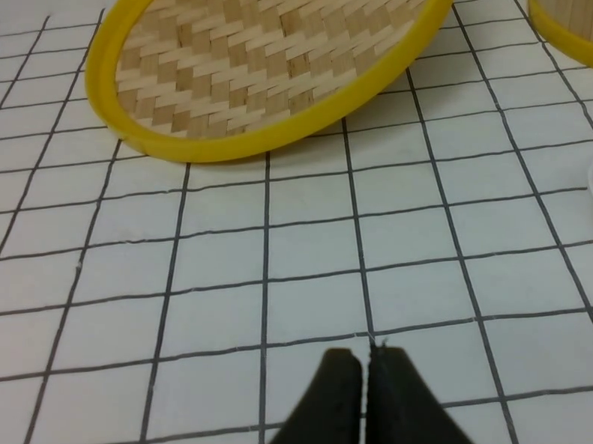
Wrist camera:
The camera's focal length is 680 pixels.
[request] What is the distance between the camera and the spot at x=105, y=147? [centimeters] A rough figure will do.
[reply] 44
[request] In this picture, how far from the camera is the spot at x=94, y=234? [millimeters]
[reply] 372
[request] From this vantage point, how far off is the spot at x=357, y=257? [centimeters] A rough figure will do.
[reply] 33
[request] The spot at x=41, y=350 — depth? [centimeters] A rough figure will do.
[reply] 32
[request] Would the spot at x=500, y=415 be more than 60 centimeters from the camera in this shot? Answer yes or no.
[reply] no
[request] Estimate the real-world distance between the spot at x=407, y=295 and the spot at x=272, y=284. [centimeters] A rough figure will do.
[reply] 6
